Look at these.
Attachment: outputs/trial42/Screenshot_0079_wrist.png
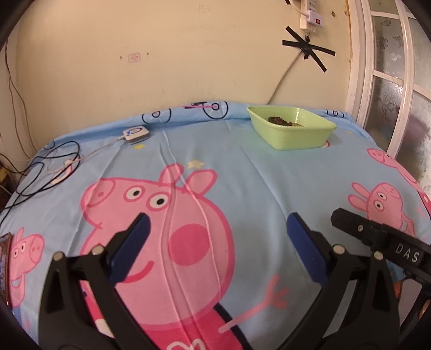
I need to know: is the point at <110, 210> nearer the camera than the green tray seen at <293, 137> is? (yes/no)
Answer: Yes.
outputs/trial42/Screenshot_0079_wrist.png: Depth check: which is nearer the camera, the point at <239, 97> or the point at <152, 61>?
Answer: The point at <152, 61>.
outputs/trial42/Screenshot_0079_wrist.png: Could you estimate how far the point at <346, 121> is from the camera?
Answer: 425 mm.
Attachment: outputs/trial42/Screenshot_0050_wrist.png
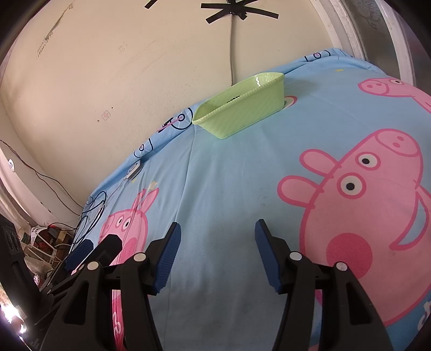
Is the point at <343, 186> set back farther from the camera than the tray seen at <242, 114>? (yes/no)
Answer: No.
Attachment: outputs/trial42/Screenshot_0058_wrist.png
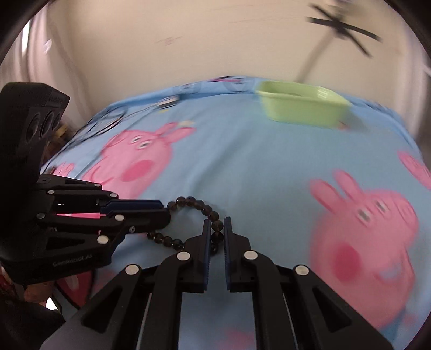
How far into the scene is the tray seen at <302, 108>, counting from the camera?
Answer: 225 mm.
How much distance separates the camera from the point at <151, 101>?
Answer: 490 mm.
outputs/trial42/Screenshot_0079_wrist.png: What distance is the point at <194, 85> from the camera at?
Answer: 402 mm.
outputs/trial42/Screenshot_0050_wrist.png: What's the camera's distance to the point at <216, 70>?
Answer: 369 mm.
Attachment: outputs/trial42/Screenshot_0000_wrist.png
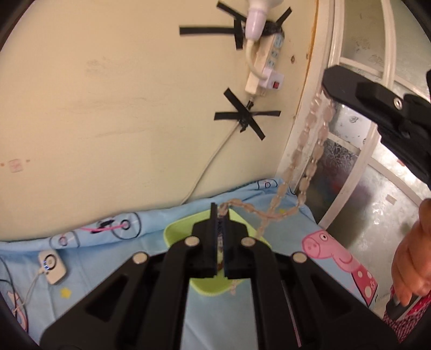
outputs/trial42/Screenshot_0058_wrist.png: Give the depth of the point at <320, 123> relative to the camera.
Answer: 237 mm.
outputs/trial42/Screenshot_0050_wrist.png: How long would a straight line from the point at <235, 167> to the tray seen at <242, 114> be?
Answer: 96 mm.
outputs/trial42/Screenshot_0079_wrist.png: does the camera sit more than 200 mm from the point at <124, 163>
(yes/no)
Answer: Yes.
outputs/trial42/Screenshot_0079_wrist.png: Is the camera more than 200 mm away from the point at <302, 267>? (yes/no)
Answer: No.
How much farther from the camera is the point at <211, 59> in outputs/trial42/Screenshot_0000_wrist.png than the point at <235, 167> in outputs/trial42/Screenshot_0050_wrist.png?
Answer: 56 mm.
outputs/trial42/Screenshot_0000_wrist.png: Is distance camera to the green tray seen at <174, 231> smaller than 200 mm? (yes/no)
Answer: No.
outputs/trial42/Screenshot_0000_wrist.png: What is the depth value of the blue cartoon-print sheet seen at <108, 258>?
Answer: 249 mm.
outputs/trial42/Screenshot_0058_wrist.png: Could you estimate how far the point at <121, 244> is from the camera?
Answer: 128 mm.
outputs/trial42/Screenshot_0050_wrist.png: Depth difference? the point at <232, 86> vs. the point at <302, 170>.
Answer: 207 mm.
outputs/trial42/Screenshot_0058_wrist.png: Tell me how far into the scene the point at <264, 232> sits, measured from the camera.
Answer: 122 mm.
